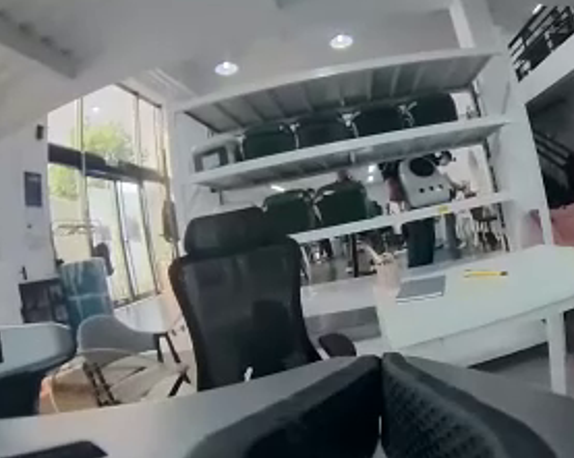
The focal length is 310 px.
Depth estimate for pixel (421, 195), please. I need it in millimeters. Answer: About 1961 mm.
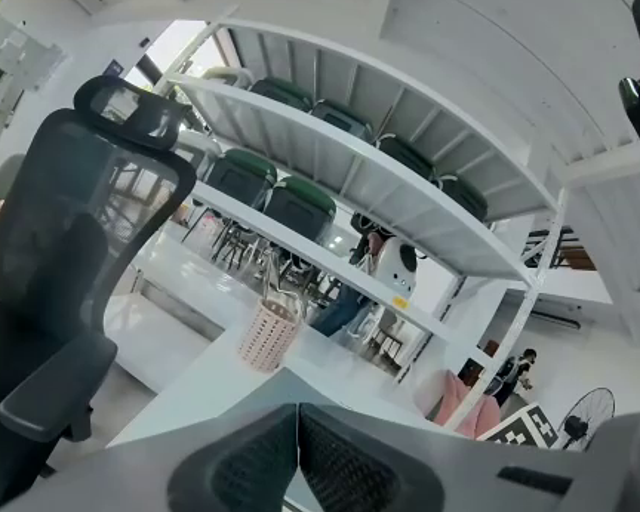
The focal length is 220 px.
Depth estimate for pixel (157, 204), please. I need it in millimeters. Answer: About 476 mm.
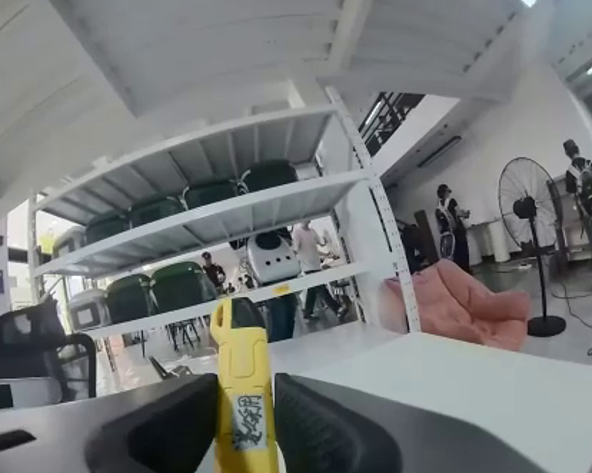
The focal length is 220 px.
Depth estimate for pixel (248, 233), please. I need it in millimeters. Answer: About 1608 mm.
